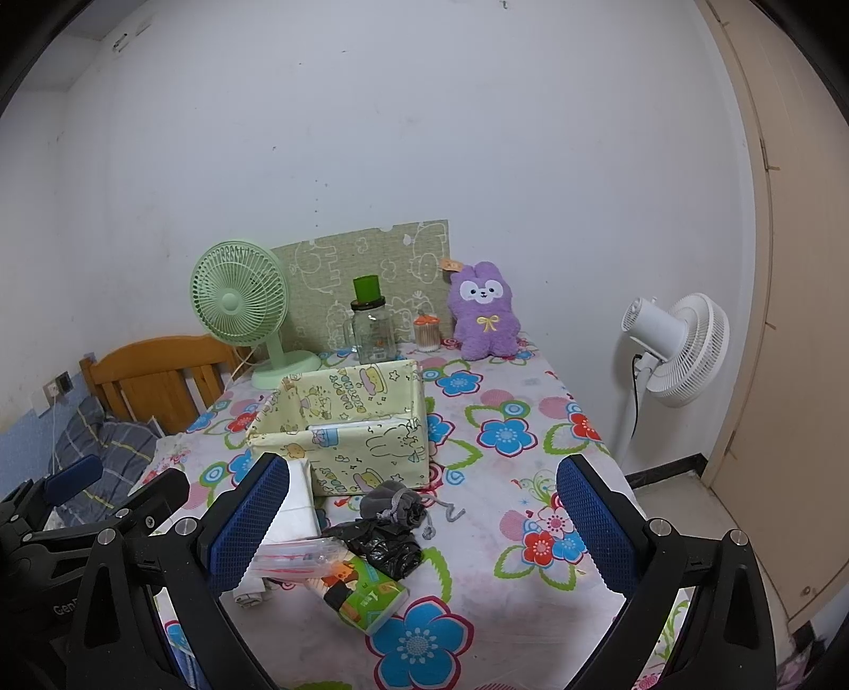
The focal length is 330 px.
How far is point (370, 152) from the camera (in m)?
0.62
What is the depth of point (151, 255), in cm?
68.7
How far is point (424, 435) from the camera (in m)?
0.33
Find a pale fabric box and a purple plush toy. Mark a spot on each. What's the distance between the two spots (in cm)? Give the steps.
Pale fabric box: at (349, 460), depth ~ 32.8 cm
Purple plush toy: at (487, 327), depth ~ 63.3 cm
Gap across the image ~ 27.0 cm
Depth gap = 63.3 - 32.8 = 30.5 cm
Straight-line distance = sqrt(gap across the image**2 + depth gap**2) = sqrt(27.0**2 + 30.5**2) = 40.7 cm
